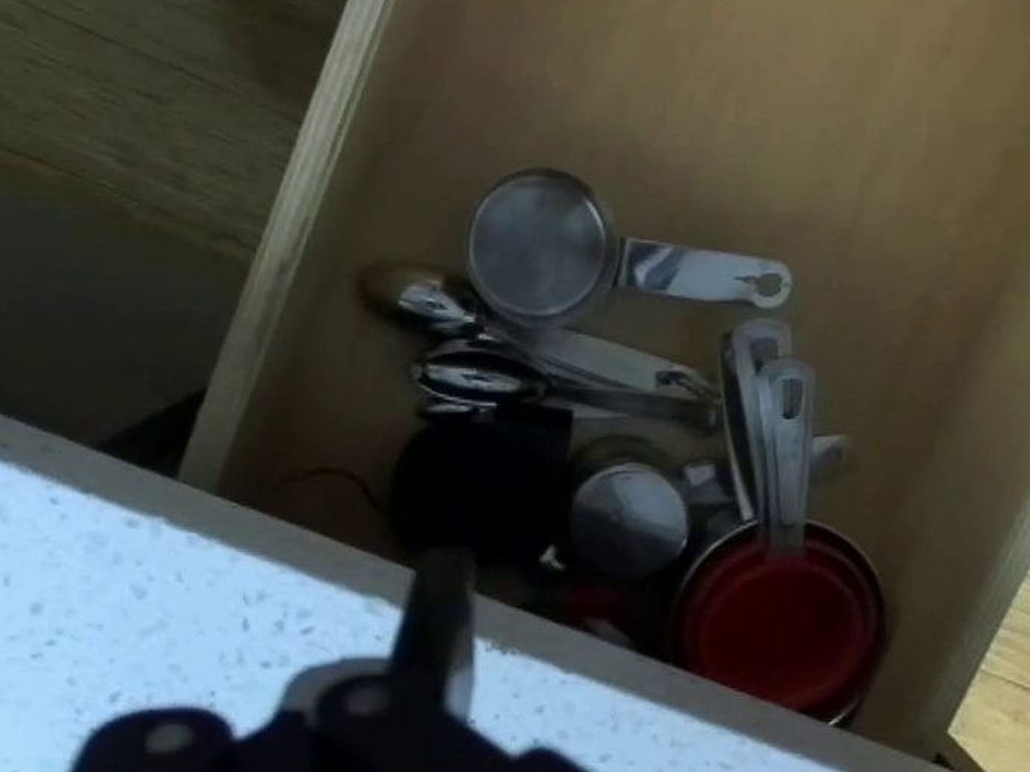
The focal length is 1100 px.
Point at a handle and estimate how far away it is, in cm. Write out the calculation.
Pixel: (665, 268)
Opposite edges: (620, 262), (790, 289)
Span in pixels = √((790 − 620)² + (289 − 262)²) = 172 px
Real span ≈ 6.2 cm
Depth = focal length × real span / span in pixels = 1100 × 6.2 / 172 = 39.7 cm
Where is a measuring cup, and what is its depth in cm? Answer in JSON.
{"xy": [553, 258], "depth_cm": 39.3}
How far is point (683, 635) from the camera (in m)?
0.392
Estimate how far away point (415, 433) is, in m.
0.413
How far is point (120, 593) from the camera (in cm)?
27.4
